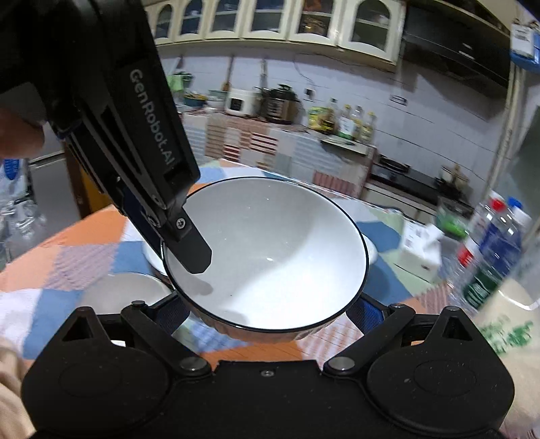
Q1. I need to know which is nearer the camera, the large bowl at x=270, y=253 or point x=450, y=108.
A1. large bowl at x=270, y=253

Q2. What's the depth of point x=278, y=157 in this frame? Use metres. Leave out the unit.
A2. 1.524

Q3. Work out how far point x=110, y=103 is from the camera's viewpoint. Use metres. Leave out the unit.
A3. 0.057

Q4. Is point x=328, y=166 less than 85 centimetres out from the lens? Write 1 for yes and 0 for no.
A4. 0

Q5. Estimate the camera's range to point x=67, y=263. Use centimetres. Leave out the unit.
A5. 32.8

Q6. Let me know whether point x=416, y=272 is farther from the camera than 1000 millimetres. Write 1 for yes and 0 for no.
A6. 0

